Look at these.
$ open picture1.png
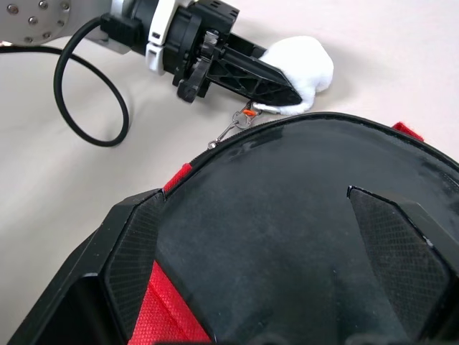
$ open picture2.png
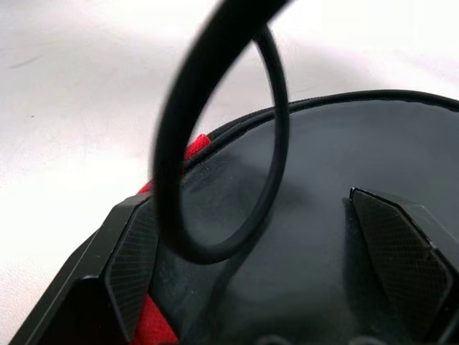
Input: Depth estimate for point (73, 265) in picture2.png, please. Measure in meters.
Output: 0.060 meters.
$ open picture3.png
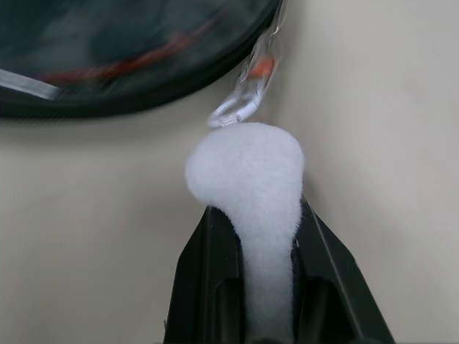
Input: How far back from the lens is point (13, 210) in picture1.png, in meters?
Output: 0.200 meters.
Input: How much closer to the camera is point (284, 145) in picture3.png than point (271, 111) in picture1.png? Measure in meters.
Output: 0.142 meters.
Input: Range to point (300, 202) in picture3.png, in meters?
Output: 0.073 meters.
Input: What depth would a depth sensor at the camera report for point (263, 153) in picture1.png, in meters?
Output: 0.181 meters.
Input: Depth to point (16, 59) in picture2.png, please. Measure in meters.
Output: 0.169 meters.
